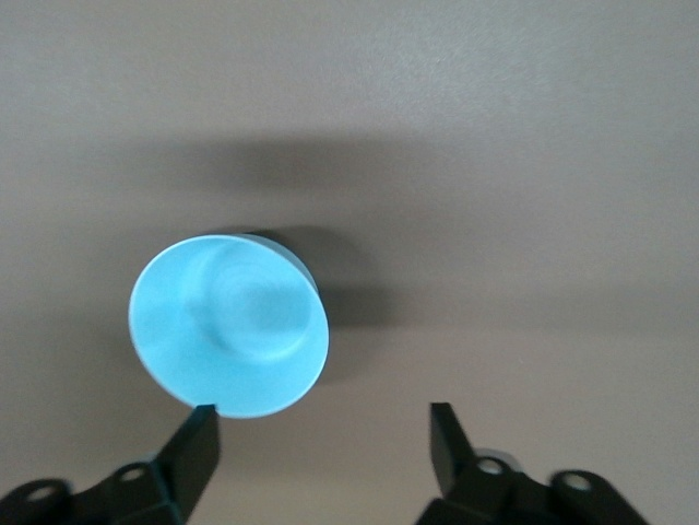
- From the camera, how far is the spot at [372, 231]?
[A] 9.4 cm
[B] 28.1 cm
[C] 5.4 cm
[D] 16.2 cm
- B
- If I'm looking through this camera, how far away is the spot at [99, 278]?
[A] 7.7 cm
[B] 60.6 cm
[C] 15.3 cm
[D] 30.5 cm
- D
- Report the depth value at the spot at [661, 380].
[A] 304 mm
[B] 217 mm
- A
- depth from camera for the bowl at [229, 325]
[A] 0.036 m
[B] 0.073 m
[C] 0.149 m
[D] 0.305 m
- D
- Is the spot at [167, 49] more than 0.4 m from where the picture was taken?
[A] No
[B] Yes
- A
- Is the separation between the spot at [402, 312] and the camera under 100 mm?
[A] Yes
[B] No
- B
